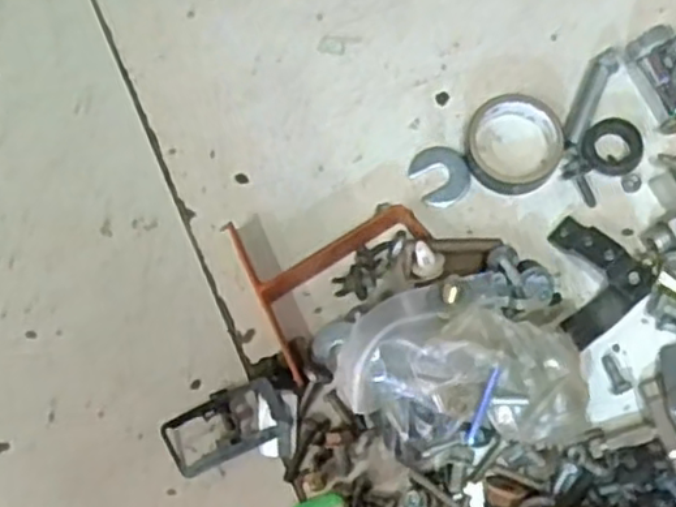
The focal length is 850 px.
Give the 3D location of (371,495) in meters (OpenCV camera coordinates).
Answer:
(0.017, 0.124, 0.432)

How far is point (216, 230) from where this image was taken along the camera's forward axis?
1.573ft

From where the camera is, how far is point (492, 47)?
0.498 m

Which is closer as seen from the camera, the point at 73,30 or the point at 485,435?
the point at 485,435

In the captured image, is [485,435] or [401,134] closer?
[485,435]

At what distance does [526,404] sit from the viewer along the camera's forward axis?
0.407 meters

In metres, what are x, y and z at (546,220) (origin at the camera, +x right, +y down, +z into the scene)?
(0.116, -0.018, 0.463)

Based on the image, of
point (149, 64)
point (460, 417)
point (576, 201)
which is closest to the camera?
point (460, 417)

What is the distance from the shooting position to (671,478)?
16.26 inches

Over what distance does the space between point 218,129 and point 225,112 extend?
0.011 metres

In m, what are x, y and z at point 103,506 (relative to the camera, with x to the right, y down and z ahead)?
(-0.121, 0.131, 0.444)

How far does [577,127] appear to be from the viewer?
476 millimetres

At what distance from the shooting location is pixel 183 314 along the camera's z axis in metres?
0.466

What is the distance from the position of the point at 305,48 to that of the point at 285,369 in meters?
0.192

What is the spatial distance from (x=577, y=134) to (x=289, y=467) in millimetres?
242

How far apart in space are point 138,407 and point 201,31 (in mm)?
223

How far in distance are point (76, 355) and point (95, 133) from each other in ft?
0.424

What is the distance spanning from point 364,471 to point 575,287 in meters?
0.150

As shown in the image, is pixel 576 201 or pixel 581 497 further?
pixel 576 201

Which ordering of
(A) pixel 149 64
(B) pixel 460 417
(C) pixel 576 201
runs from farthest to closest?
(A) pixel 149 64, (C) pixel 576 201, (B) pixel 460 417

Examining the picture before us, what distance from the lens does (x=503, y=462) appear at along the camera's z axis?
0.431 meters

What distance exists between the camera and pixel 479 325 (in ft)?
1.310

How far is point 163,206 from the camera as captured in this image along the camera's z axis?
0.486 metres
